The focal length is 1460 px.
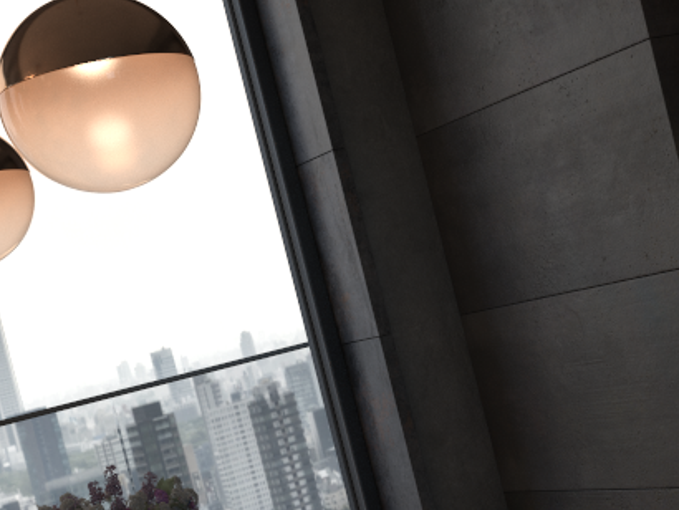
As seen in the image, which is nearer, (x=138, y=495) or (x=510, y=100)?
(x=138, y=495)

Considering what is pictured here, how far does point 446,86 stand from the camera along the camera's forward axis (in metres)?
4.61

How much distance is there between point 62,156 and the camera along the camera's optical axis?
173 centimetres

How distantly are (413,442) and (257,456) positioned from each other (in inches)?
19.6

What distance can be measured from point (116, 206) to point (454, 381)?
1.20m

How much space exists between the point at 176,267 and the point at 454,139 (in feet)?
3.14

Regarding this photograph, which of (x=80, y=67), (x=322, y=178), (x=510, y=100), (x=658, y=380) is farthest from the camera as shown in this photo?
(x=322, y=178)

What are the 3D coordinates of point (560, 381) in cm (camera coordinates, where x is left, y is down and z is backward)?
(-67, 38, -438)

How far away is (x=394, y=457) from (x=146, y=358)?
841 mm

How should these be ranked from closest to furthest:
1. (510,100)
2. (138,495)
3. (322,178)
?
(138,495) → (510,100) → (322,178)

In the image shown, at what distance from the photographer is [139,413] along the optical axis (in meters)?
4.52

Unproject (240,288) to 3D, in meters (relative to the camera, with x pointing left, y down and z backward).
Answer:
(0.31, 0.11, -4.73)

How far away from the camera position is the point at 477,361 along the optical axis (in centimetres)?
475

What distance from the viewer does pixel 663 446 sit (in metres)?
4.02

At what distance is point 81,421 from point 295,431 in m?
0.70

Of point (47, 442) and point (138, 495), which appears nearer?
point (138, 495)

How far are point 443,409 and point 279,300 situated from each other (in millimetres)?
640

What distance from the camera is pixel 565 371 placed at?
4.35m

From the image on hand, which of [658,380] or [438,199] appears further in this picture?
[438,199]

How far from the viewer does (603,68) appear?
12.9 ft

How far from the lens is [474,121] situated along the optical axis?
4.51 meters

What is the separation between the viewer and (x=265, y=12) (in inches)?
190

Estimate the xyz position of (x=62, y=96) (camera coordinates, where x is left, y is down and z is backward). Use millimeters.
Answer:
(310, -177, -1701)
